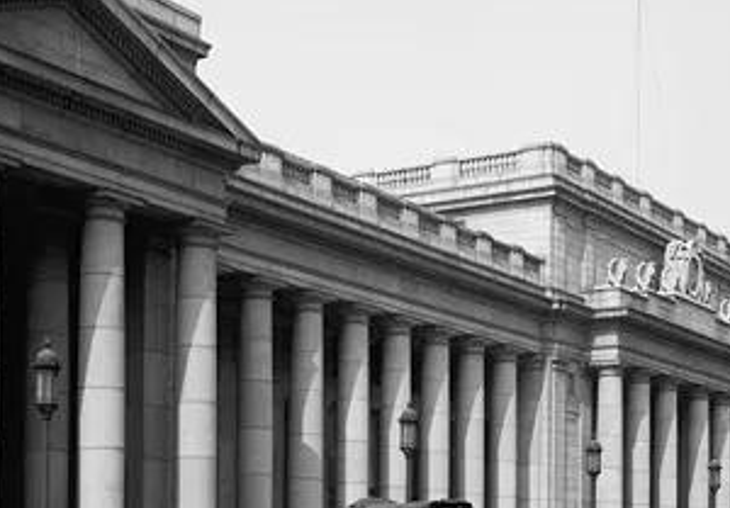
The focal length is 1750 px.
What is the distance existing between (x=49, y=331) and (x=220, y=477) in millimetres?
15240

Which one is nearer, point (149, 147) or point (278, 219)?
point (149, 147)

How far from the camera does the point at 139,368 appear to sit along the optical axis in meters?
46.5

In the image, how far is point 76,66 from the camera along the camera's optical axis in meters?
41.5

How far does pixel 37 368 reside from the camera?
3314 centimetres

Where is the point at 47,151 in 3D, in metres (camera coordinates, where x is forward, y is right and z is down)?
(40.33, -7.36, -2.37)

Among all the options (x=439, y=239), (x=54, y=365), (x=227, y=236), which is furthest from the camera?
(x=439, y=239)

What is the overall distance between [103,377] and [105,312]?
5.24ft

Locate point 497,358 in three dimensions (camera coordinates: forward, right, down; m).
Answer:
(72.85, 5.50, 4.34)

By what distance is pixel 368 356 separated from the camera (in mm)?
64347

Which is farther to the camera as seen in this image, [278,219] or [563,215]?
[563,215]

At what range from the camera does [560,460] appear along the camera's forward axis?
76.4 metres

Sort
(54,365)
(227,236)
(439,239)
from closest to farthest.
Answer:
1. (54,365)
2. (227,236)
3. (439,239)

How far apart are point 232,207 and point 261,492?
340 inches

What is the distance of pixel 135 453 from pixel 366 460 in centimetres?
1608

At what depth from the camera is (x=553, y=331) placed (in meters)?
76.3

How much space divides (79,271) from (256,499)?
10.3m

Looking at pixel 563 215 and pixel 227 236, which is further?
pixel 563 215

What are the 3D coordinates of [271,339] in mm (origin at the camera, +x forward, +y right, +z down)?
(57295, -3071, 2792)

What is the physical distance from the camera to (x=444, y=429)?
67.0m

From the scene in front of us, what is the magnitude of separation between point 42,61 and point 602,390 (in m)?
44.9

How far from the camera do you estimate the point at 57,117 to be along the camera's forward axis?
40779mm

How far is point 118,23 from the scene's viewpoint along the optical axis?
42.2m
